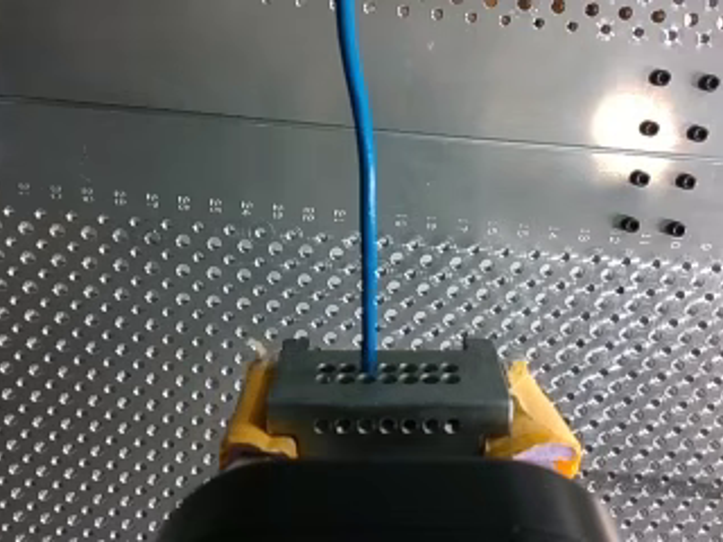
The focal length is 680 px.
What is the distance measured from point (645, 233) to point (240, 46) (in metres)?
0.280

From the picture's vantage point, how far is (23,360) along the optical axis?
472mm

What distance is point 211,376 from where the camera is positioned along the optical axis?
473mm

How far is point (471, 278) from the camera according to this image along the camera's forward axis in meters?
0.455

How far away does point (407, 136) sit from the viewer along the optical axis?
0.426 meters

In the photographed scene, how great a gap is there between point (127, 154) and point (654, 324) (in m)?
0.362

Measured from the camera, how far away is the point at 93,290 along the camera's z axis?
45.8 cm

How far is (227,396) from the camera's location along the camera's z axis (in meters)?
0.479

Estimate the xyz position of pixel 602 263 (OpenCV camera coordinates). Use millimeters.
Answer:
(159, -5, 446)

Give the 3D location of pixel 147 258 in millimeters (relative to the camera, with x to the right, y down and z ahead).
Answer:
(-140, -8, 450)

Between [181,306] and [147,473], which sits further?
[147,473]

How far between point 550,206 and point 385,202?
4.18 inches

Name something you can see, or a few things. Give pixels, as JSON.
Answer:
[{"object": "blue cable", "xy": [369, 226]}]

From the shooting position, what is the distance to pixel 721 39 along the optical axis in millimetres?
407

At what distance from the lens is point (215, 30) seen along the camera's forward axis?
41.0cm

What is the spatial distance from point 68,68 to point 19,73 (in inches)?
1.20

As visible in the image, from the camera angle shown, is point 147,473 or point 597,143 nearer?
point 597,143

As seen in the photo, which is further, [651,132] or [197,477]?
[197,477]
